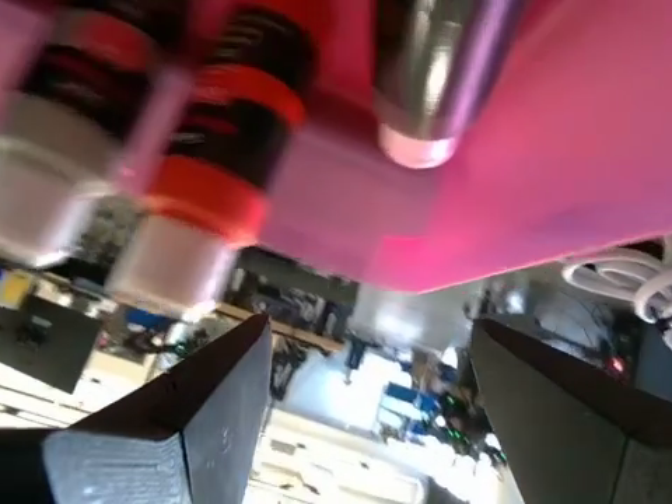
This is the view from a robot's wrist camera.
camera-nearest of the spot at x=524, y=23 and the spot at x=319, y=280 ... the spot at x=524, y=23
measured distance the spot at x=524, y=23 to the spot at x=319, y=280 ... 254.1 cm
the spot at x=499, y=116 observed depth ... 13.1 cm
farther object (the spot at x=396, y=276 | the spot at x=3, y=308) ... the spot at x=3, y=308
Euclidean distance the spot at x=3, y=308 to the spot at x=380, y=205 ... 293.4 cm
Euclidean the spot at x=499, y=116–the spot at x=427, y=273 ... 5.5 cm
viewer distance to the spot at x=380, y=205 ... 17.7 cm
